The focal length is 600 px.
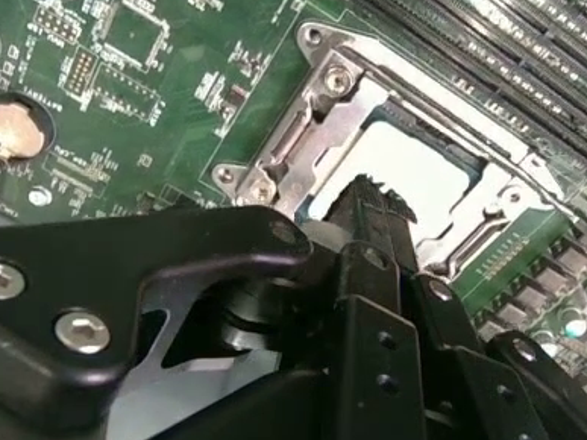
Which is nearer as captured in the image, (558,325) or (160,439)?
(160,439)

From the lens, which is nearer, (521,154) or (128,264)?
(128,264)

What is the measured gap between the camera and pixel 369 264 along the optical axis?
12.1cm

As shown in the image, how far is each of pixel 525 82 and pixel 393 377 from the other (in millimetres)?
126

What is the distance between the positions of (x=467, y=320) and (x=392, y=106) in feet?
0.287

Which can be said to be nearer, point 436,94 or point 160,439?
point 160,439

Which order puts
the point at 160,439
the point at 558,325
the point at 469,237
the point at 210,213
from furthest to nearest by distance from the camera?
the point at 558,325
the point at 469,237
the point at 210,213
the point at 160,439

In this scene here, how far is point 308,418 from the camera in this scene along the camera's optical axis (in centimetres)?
7.8

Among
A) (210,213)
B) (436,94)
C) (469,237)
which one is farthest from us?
(469,237)

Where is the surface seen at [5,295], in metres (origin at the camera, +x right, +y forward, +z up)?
(-0.033, 0.070, -0.009)

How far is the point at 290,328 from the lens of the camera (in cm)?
11.1

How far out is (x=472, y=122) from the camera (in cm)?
18.6

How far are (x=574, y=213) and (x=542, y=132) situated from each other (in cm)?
3.5

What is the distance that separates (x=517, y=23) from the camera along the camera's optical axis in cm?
16.7

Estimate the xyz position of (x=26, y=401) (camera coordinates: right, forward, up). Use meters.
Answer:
(-0.030, 0.067, -0.020)

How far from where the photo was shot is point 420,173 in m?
0.190

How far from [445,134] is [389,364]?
0.116m

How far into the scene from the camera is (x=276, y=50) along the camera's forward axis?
0.183m

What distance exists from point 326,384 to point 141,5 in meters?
0.138

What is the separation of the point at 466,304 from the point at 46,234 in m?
0.177

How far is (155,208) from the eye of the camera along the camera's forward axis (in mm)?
219

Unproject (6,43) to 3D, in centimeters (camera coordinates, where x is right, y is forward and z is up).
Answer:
(-8.8, 19.2, 5.4)

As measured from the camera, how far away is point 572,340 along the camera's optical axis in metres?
0.230
